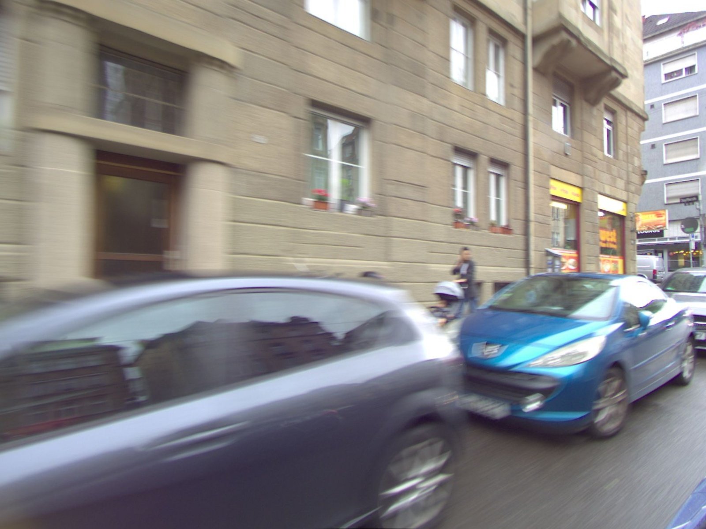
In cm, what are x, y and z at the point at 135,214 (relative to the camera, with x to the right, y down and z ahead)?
(-292, -65, 601)

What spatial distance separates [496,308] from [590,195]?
11490 mm

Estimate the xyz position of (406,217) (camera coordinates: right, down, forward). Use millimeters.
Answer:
(1074, -895, 8696)

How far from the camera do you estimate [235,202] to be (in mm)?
6480

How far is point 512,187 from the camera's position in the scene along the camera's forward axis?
11303mm

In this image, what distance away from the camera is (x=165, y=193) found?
6207 millimetres

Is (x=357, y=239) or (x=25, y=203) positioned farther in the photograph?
(x=357, y=239)

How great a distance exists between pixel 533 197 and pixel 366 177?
562 centimetres

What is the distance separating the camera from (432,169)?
9.26 m

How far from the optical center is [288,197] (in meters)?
7.08

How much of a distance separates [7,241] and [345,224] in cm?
468

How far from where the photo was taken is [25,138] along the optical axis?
5.03 metres

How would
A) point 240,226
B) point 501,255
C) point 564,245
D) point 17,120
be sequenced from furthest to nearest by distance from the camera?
point 564,245 > point 501,255 > point 240,226 > point 17,120

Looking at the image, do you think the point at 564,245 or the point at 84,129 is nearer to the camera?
the point at 84,129

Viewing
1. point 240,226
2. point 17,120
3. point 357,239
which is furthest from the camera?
point 357,239

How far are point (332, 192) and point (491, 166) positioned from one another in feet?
16.4

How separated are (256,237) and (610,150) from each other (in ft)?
48.5

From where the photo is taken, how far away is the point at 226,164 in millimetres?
6293

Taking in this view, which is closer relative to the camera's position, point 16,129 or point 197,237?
point 16,129

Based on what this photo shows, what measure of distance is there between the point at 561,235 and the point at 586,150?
279cm

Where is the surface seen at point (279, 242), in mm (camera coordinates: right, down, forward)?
(-1155, -332, 6912)

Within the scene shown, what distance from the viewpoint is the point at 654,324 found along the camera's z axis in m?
4.40

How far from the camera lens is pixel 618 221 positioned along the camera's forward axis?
16561 mm
